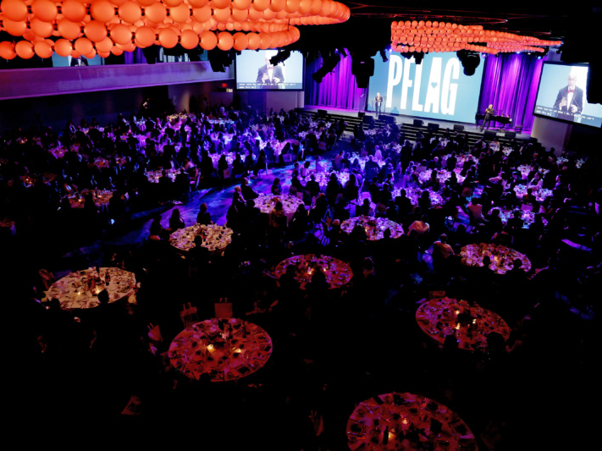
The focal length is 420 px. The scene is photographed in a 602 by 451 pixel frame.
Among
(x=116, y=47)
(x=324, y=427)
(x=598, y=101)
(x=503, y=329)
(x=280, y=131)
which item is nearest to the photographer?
(x=116, y=47)

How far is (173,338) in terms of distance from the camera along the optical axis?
18.9 ft

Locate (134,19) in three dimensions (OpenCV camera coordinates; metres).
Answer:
(-0.89, -1.10, 2.23)

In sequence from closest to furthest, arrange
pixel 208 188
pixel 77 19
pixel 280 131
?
pixel 77 19, pixel 208 188, pixel 280 131

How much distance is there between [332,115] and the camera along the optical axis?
24164 millimetres

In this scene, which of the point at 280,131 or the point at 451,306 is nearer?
the point at 451,306

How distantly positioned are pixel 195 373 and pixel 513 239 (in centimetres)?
674

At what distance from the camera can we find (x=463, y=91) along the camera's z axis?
21135mm

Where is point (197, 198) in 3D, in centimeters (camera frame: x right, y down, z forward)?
(-312, -82, 1258)

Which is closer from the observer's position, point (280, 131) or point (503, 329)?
point (503, 329)

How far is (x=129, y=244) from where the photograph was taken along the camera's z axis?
9.50 metres

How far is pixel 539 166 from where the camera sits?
1272 centimetres

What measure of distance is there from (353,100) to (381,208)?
1770 cm

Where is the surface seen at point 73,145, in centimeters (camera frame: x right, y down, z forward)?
(-780, -273, 1423)

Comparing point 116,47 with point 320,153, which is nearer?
point 116,47

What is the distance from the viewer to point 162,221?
35.5 feet

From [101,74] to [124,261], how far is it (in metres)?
12.0

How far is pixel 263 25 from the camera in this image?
13.2 ft

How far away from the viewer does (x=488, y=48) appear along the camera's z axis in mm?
11306

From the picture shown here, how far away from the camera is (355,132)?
1807cm

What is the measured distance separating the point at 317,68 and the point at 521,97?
11.8 metres

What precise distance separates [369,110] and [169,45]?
23526 millimetres

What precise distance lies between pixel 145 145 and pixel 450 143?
11293 mm
